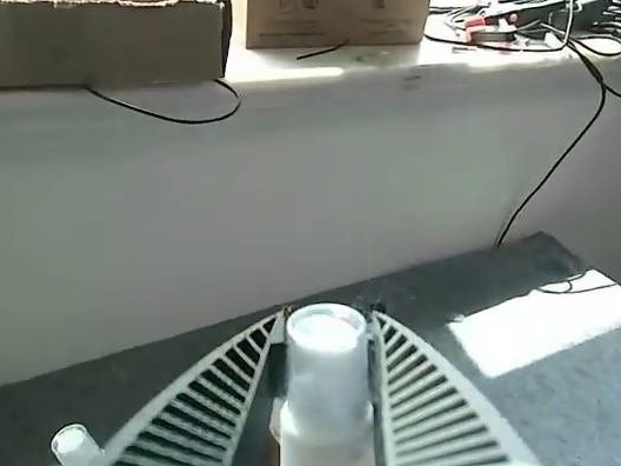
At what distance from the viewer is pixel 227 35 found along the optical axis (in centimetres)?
34.3

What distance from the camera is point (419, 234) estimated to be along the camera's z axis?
63.0 cm

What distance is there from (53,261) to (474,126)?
435 mm

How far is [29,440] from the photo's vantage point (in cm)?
41.8

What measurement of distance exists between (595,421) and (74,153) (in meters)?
0.493

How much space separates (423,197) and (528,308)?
0.176 meters

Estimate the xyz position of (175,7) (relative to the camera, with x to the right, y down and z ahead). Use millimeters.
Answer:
(-78, -131, 313)

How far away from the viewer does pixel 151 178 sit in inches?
16.89

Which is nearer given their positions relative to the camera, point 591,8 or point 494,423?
point 494,423

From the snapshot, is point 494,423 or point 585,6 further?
point 585,6

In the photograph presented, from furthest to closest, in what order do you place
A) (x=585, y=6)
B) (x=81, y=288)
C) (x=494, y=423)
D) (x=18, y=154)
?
1. (x=585, y=6)
2. (x=81, y=288)
3. (x=18, y=154)
4. (x=494, y=423)

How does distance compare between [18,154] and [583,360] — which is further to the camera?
[583,360]

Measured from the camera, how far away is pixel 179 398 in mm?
101

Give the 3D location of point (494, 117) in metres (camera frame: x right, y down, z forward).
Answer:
(0.201, -0.126, 0.586)

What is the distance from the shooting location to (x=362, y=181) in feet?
1.781

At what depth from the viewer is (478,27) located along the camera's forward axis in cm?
54.1

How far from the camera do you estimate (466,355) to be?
0.533m

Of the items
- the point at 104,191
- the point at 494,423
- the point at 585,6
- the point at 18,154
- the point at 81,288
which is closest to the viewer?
the point at 494,423

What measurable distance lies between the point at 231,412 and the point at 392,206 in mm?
498

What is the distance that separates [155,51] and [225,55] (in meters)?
0.045

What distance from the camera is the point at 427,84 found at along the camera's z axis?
0.476 meters

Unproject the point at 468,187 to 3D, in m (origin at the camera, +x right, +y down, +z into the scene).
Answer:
(0.187, -0.053, 0.628)

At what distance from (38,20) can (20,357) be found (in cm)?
29.1
